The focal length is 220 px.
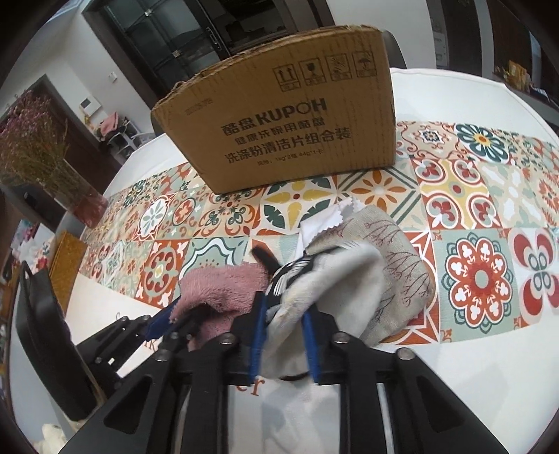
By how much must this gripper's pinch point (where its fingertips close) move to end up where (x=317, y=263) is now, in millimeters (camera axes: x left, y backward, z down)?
(-17, 13, -24)

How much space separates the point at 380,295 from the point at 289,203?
0.145m

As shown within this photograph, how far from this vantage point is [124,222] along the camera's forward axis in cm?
39.5

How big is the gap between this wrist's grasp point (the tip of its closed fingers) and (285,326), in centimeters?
2.7

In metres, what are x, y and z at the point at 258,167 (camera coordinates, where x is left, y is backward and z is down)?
(0.027, -0.232, -0.082)

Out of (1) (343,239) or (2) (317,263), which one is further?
(1) (343,239)

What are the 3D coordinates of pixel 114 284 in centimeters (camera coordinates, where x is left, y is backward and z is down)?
(30.3, -29.5, 7.8)

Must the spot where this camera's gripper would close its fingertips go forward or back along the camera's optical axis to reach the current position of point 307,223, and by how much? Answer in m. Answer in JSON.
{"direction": "forward", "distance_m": 0.072}

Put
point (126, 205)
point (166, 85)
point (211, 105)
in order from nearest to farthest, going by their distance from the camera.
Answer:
point (211, 105)
point (126, 205)
point (166, 85)

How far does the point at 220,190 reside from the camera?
0.887 ft

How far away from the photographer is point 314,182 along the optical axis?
238 mm

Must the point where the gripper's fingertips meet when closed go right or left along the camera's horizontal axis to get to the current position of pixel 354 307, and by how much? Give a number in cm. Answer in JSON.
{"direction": "right", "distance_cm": 4.3}

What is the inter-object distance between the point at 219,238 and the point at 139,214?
0.263 m

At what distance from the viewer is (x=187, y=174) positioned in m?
0.369

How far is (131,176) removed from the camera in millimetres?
555

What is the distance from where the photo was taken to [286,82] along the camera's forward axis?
140 mm

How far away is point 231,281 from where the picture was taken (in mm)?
175

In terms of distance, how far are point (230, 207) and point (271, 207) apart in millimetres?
60

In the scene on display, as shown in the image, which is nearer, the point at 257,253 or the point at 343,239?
the point at 343,239

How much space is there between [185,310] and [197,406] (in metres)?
0.127

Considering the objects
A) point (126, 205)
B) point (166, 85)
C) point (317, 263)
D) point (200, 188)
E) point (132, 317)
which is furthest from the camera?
point (166, 85)

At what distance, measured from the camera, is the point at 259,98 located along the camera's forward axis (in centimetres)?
15.6

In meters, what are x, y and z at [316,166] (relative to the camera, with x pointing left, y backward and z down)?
(-0.037, -0.222, -0.080)

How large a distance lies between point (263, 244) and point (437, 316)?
0.572 feet

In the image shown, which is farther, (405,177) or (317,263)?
(405,177)

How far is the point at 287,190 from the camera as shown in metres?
0.246

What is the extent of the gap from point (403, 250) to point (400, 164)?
131mm
